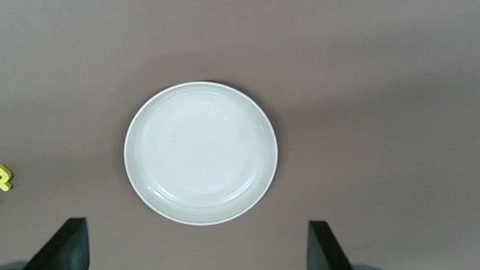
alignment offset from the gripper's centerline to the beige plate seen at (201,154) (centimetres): left by 1.8; down by 6.2
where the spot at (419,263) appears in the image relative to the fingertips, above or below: below
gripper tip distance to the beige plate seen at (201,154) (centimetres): 34.1
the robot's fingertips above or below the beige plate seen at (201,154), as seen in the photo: below
